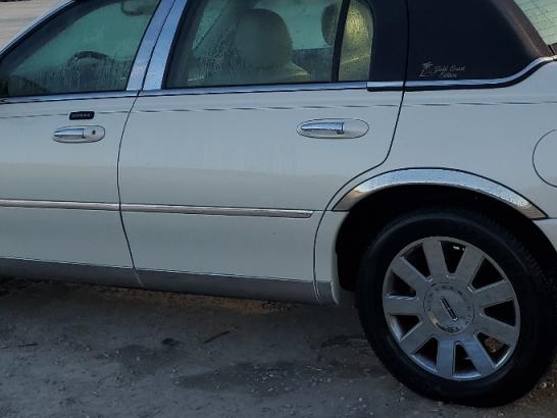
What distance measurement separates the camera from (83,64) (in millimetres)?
4562

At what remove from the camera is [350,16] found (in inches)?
152

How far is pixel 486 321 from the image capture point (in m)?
3.60

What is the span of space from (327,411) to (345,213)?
0.70m

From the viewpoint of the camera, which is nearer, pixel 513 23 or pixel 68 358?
pixel 513 23

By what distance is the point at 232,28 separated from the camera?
13.7ft

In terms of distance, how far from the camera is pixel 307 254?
389 cm

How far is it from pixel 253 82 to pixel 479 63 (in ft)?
3.01

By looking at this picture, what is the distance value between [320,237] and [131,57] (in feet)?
3.81

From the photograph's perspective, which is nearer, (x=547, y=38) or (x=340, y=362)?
(x=547, y=38)

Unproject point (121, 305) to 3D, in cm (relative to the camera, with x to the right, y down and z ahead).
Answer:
(-74, 46, 524)

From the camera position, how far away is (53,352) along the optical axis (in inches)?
184

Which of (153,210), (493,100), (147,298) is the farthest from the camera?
(147,298)

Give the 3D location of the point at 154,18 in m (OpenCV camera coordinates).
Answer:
(-0.49, -0.76, 4.37)

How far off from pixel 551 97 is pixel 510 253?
20.2 inches

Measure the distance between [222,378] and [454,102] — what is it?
1450 mm

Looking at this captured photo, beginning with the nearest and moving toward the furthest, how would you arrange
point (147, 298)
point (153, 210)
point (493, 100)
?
point (493, 100) < point (153, 210) < point (147, 298)

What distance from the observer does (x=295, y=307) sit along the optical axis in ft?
16.2

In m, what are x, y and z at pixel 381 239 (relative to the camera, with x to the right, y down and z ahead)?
(0.35, 0.10, 3.70)

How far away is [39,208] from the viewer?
15.0ft

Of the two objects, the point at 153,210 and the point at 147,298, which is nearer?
the point at 153,210

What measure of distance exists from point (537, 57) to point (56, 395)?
86.2 inches

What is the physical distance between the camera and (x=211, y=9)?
167 inches
